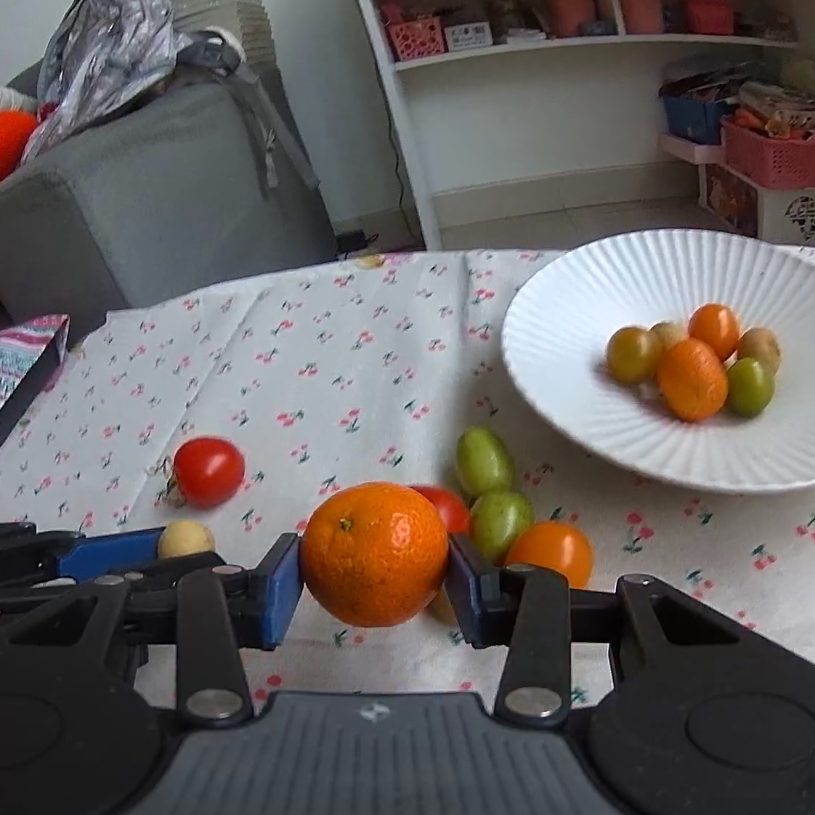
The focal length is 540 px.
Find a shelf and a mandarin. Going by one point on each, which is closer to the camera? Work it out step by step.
Shelf: at (595, 41), depth ~ 81.0 cm
Mandarin: at (375, 553), depth ~ 12.1 cm
Comparison: 12.1 < 81.0
Closer: mandarin
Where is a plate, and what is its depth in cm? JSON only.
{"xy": [565, 305], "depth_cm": 27.9}
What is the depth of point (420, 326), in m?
0.348
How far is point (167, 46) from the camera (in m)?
0.599
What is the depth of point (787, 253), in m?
0.243
